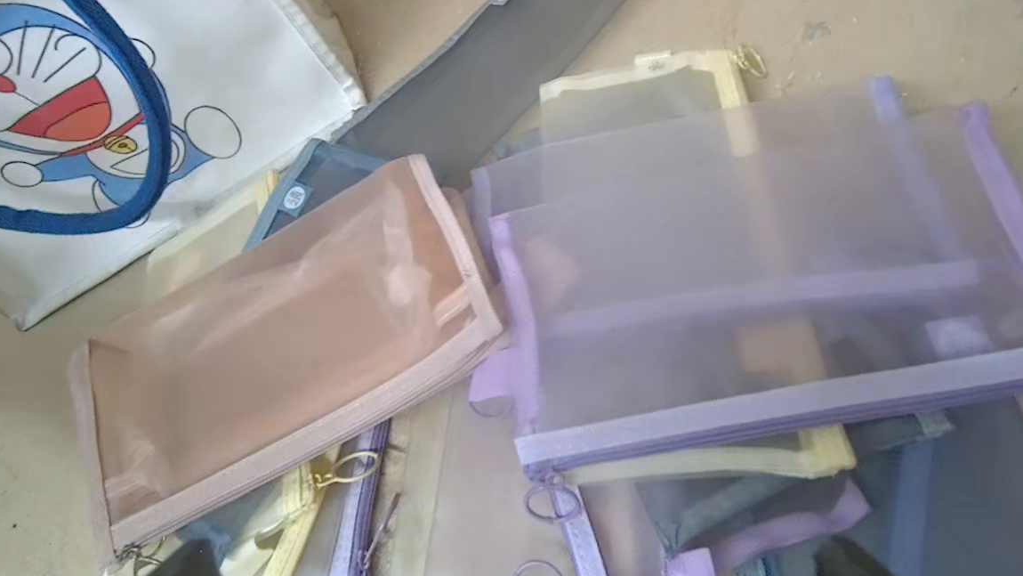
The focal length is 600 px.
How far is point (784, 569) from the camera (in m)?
0.232
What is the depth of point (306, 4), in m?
0.419
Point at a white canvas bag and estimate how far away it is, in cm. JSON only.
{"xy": [236, 52], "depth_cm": 39.9}
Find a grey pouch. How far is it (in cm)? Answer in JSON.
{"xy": [495, 52], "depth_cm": 44.4}
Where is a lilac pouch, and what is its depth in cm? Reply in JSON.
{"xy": [773, 254], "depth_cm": 26.2}
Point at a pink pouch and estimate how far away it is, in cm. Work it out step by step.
Pixel: (274, 356)
Edges: (86, 450), (468, 248)
Size in the image = sqrt((468 - 86)**2 + (450 - 248)**2) = 432 px
Physical size ~ 22.0 cm
Depth = focal length * physical size / size in the image = 600 * 22.0 / 432 = 30.6 cm
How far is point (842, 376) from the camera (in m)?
0.233
